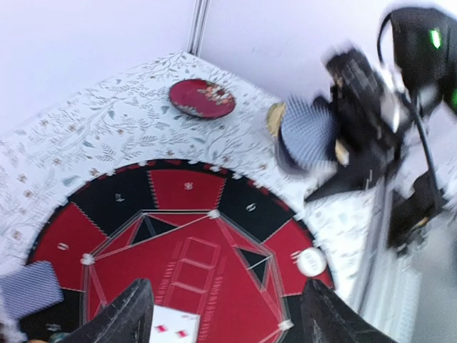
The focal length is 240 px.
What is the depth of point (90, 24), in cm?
40.7
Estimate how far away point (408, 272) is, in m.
0.38
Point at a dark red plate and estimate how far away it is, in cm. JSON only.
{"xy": [202, 98], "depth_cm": 56.1}
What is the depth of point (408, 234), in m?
0.43
